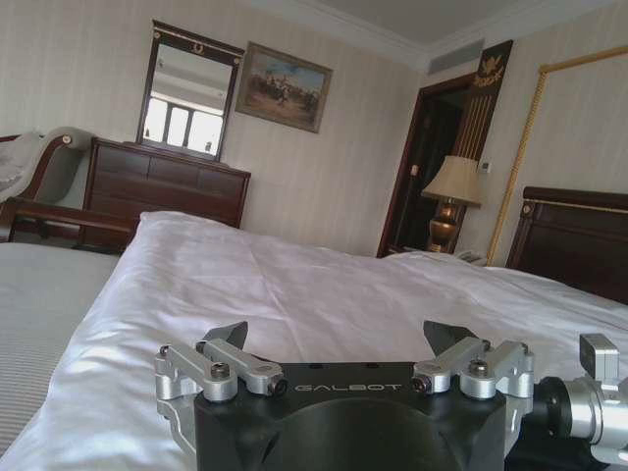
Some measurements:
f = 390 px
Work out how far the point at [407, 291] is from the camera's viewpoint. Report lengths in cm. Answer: 120
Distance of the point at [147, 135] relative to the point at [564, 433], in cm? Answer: 349
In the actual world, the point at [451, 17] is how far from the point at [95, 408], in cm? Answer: 375
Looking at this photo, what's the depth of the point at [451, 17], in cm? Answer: 321
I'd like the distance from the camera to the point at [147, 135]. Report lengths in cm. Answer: 327
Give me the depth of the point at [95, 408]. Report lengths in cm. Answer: 37
